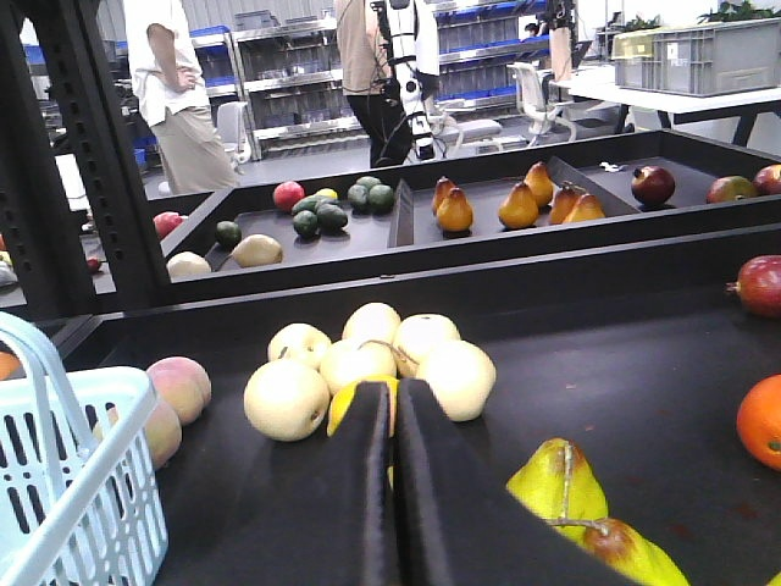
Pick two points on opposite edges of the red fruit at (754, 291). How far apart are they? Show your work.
Physical span: about 6.9 cm
Edge pixels: (754, 258), (754, 314)
Span in the image = 314 - 258 = 56 px
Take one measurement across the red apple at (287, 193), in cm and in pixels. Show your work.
Physical span: about 8.2 cm
Edge pixels: (276, 205), (298, 183)
Span in the image = sqrt((298 - 276)^2 + (205 - 183)^2) = 31 px
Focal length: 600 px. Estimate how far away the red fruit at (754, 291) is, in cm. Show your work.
Depth = focal length * physical span / span in the image = 600 * 6.9 / 56 = 73.9 cm
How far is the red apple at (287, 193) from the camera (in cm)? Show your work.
Depth = focal length * physical span / span in the image = 600 * 8.2 / 31 = 158.7 cm
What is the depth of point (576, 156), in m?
1.616
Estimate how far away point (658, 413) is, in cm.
59.6
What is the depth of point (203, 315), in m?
0.844
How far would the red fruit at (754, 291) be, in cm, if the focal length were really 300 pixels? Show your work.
Depth = focal length * physical span / span in the image = 300 * 6.9 / 56 = 37.0 cm
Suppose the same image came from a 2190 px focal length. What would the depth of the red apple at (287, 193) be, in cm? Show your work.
Depth = focal length * physical span / span in the image = 2190 * 8.2 / 31 = 579.3 cm
